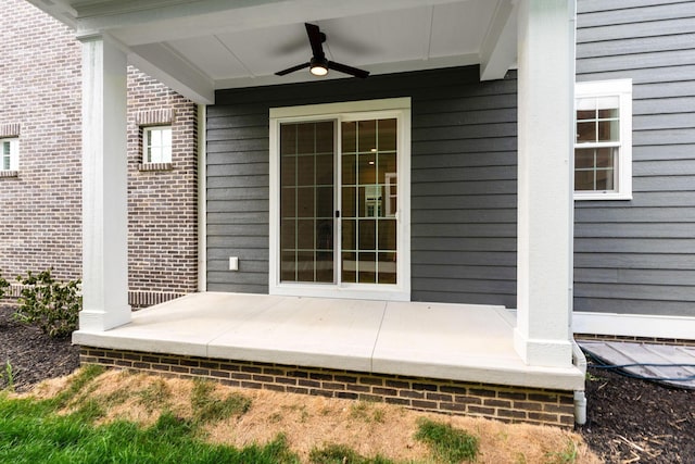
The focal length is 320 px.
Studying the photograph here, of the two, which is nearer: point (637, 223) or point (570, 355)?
point (570, 355)

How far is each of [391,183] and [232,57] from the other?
2205 millimetres

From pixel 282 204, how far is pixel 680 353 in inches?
167

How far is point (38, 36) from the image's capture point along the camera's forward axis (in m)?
4.55

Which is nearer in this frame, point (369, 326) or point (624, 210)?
point (369, 326)

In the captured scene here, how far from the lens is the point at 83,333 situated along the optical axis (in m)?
2.55

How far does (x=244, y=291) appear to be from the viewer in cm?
394

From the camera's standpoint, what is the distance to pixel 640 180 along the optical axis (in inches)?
126

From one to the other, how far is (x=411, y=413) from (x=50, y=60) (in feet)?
21.0

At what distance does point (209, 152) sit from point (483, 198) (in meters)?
3.37

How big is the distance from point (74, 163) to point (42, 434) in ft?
13.0

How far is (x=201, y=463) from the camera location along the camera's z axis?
164cm

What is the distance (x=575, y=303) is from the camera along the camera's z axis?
11.0 ft

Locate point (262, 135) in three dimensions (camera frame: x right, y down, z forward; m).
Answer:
(-1.06, -1.20, 3.91)

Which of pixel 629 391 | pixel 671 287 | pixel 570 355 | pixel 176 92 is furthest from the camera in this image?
pixel 176 92

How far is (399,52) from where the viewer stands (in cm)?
332

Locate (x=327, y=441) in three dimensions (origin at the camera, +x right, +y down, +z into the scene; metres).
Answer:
(-0.12, 1.22, 1.83)

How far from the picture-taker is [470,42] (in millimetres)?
3156

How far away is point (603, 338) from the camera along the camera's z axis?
10.7ft

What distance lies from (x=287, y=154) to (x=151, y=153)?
190 centimetres

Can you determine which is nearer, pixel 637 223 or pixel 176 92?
pixel 637 223

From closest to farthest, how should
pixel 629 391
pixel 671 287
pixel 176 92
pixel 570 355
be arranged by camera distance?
pixel 570 355, pixel 629 391, pixel 671 287, pixel 176 92

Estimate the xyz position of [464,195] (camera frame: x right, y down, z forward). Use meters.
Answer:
(1.28, -0.41, 3.46)
